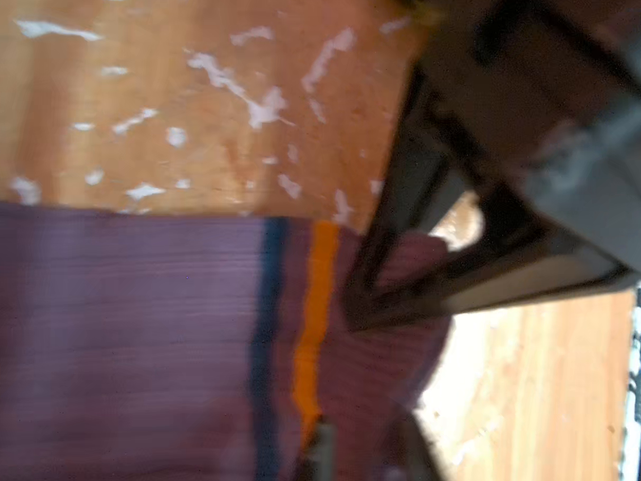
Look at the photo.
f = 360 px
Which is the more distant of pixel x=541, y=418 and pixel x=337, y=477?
pixel x=541, y=418

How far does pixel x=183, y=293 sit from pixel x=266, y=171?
5.2 cm

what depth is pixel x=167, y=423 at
13.7 cm

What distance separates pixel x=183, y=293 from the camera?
13.7 cm

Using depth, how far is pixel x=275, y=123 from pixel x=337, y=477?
11.7 cm

